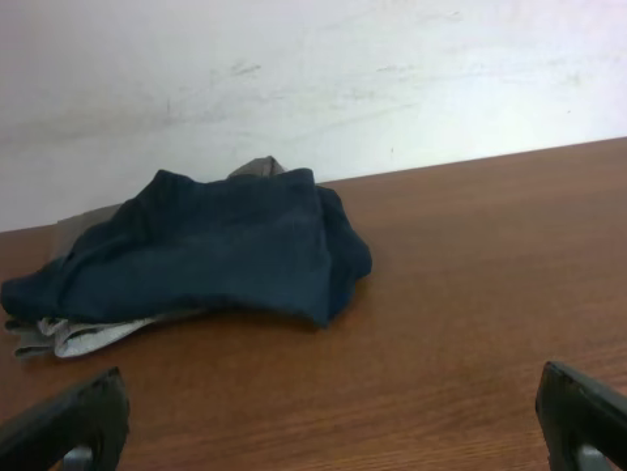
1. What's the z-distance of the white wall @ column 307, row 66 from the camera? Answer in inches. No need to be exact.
Around 22 in.
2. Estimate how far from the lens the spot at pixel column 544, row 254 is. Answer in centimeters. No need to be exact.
Around 40 cm.
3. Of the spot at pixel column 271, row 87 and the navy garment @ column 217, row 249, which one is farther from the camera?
The spot at pixel column 271, row 87.
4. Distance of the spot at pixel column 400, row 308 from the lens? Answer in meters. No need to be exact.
Around 0.37 m.
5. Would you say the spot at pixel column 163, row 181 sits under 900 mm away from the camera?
Yes.
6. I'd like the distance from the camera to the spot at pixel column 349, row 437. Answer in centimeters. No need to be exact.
Around 27 cm.
